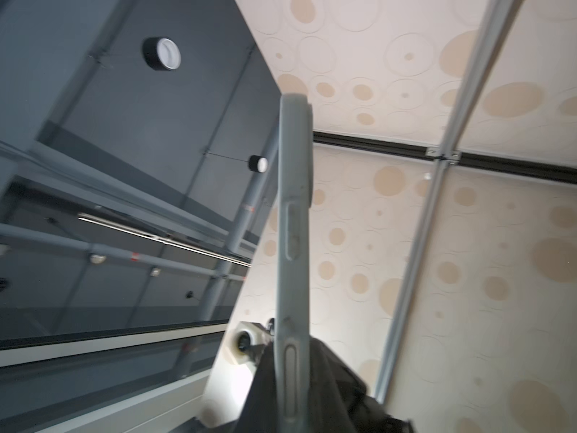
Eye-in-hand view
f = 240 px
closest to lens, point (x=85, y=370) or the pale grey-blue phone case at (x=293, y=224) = The pale grey-blue phone case at (x=293, y=224).
